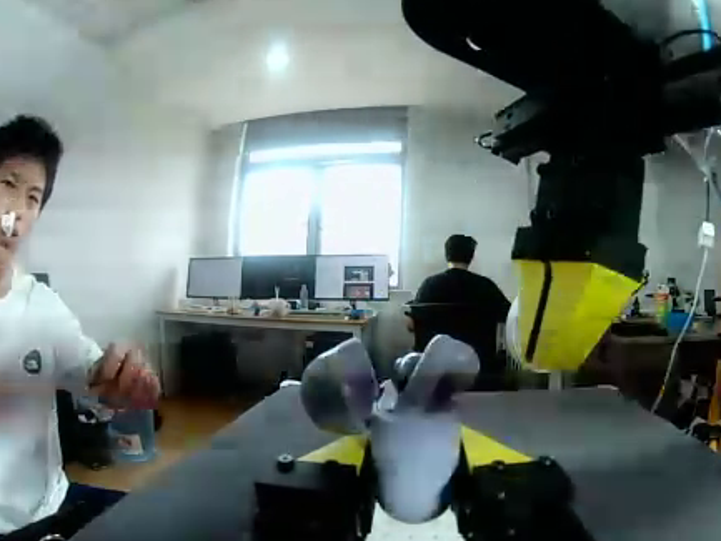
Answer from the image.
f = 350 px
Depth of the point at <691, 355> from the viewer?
About 110.2 cm.
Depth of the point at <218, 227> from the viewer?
About 316.8 cm.
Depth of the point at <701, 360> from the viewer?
About 106.2 cm.
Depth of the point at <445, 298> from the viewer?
About 170.8 cm.
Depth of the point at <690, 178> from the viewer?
About 210.1 cm.
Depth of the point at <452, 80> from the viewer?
About 246.9 cm.
